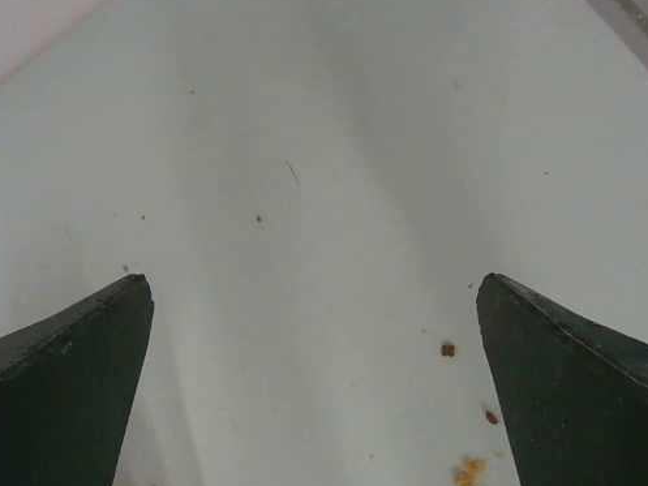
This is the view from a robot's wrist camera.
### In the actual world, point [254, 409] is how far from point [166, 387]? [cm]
8.1 cm

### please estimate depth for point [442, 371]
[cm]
36.2 cm

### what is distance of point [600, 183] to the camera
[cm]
35.3 cm

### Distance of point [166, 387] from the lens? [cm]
44.0 cm

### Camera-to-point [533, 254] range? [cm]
35.8 cm

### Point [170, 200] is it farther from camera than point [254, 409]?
yes

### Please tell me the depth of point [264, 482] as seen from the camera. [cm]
39.0 cm

